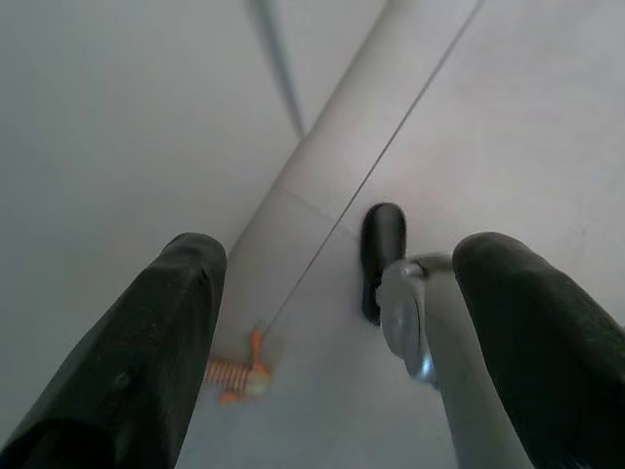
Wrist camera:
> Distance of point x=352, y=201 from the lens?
Approximately 63.4 centimeters.
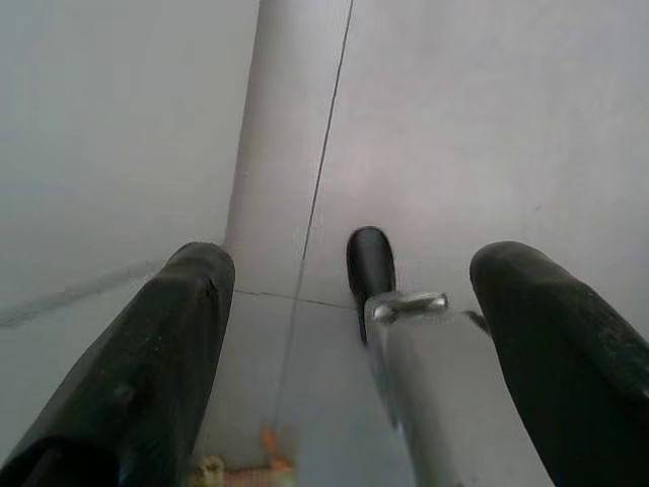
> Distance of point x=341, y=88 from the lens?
Approximately 61.3 centimeters.
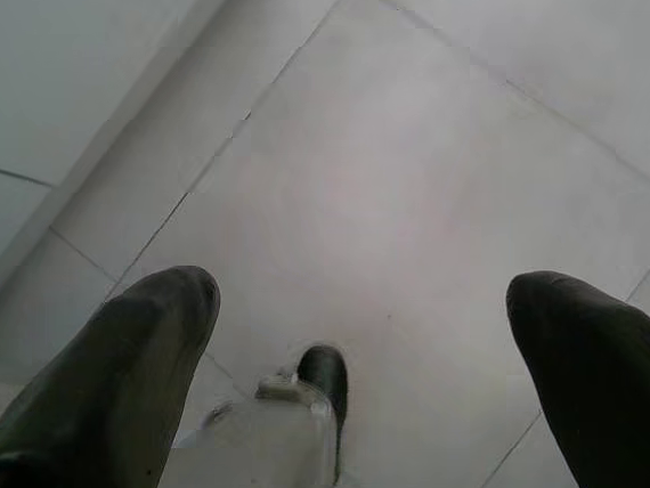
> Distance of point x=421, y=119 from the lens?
Approximately 61.7 centimeters.
